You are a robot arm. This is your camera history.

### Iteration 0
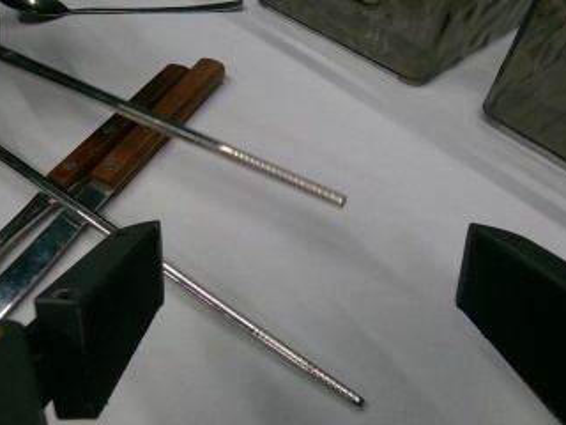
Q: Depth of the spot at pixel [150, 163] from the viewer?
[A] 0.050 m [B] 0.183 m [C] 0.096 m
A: B
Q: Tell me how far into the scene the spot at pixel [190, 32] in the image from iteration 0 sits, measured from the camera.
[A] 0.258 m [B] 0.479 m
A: A
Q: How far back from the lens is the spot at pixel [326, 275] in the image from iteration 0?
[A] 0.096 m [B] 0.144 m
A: B

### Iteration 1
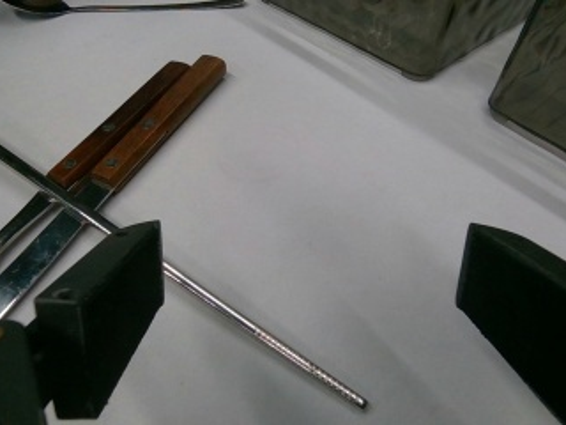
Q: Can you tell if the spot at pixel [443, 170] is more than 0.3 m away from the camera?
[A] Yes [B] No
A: B
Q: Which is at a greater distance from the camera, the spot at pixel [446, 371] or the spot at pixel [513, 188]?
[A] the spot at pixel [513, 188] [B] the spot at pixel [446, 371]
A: A

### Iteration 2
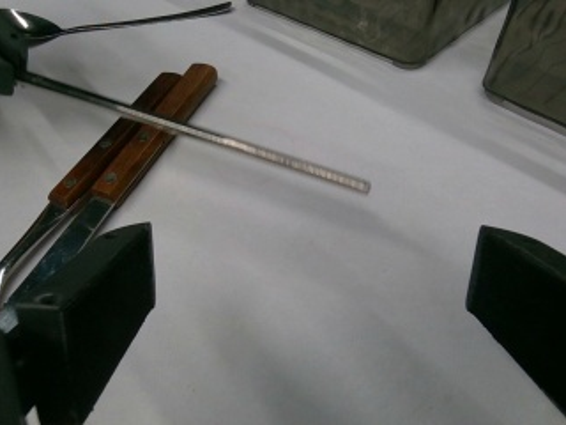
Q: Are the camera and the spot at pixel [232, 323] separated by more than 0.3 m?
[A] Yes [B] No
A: B
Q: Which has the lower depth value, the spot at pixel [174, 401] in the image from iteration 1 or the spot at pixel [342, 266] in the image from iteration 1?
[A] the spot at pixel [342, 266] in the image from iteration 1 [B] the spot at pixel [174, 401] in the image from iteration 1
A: B
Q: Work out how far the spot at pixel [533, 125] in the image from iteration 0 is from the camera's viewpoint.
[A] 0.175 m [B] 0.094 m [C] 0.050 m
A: A
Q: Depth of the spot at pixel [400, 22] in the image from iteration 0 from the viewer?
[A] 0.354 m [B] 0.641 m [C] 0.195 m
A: C
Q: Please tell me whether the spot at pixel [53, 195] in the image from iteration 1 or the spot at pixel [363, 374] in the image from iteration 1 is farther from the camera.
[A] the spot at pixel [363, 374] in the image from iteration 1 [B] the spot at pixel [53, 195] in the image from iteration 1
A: B
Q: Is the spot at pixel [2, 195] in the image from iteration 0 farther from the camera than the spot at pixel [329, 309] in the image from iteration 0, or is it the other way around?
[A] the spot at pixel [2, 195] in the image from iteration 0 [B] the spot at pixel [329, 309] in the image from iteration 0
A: A
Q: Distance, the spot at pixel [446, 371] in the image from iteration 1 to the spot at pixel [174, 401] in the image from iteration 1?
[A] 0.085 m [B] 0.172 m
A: A
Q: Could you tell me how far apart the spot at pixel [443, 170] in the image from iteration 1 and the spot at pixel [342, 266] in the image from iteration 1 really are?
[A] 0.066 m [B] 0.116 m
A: A
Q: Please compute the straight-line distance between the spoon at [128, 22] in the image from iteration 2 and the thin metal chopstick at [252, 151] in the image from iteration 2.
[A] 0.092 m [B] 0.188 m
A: B
